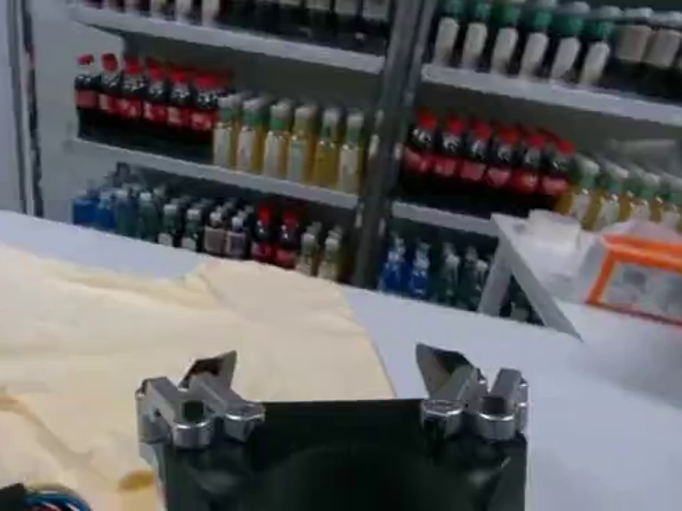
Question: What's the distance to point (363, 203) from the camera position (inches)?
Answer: Its depth is about 49.1in.

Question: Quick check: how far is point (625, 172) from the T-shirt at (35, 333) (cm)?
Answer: ~133.6cm

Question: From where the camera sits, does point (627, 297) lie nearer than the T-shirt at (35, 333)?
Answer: nope

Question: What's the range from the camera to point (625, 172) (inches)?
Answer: The camera is 48.1in from point (625, 172).

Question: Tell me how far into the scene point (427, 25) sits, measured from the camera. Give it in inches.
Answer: 41.5in from the camera.

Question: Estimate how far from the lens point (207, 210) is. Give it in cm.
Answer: Its depth is about 145.0cm.

